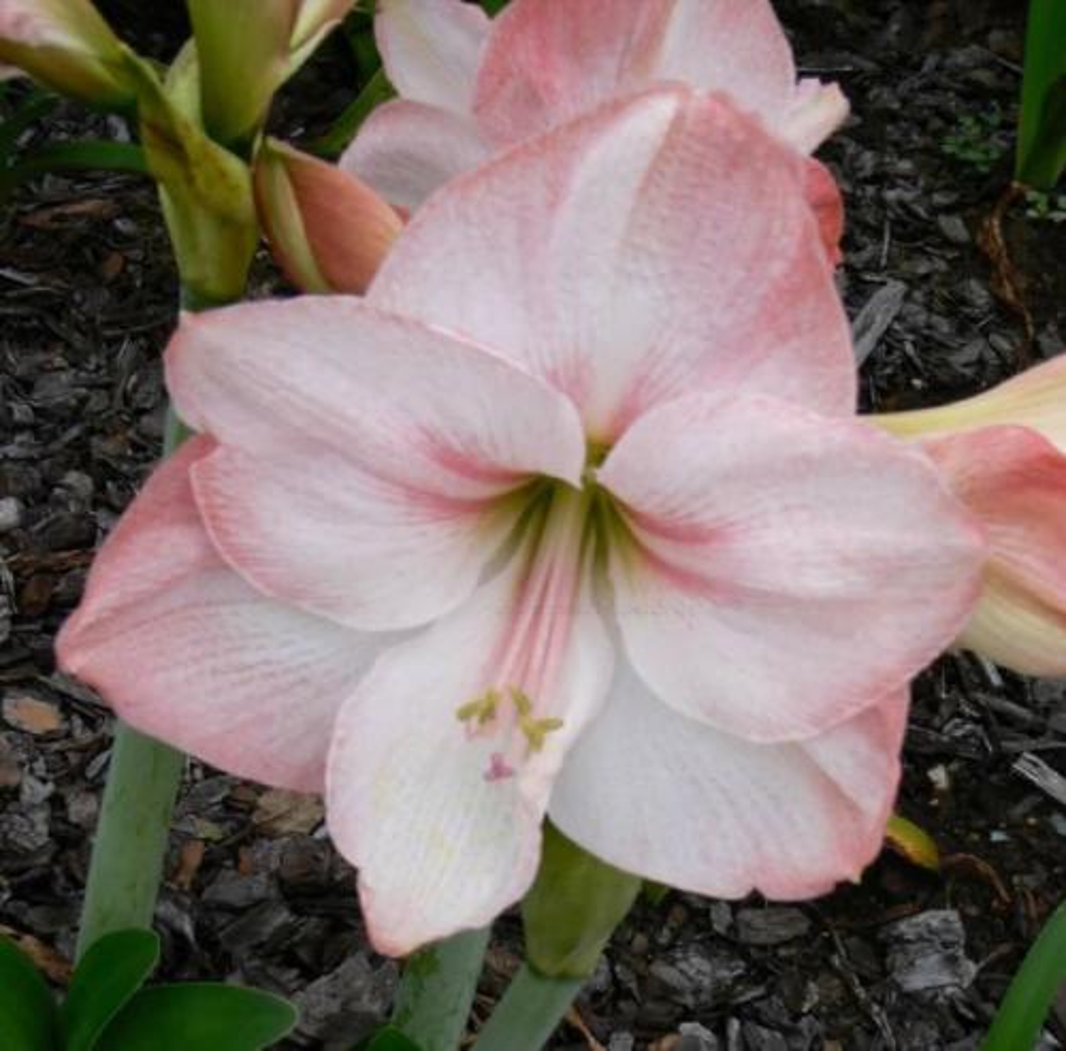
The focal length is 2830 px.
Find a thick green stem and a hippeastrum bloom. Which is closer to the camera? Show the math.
Thick green stem: pixel (135, 806), depth: about 67.1 cm
Hippeastrum bloom: pixel (546, 536), depth: about 56.6 cm
Depths: 56.6 < 67.1
Closer to the camera: hippeastrum bloom
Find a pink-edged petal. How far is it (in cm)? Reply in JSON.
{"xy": [636, 261], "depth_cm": 50.9}
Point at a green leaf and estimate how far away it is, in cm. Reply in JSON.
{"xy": [201, 1020], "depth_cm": 68.2}
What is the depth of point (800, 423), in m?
0.500
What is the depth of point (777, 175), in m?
0.496
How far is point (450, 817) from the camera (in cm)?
54.4
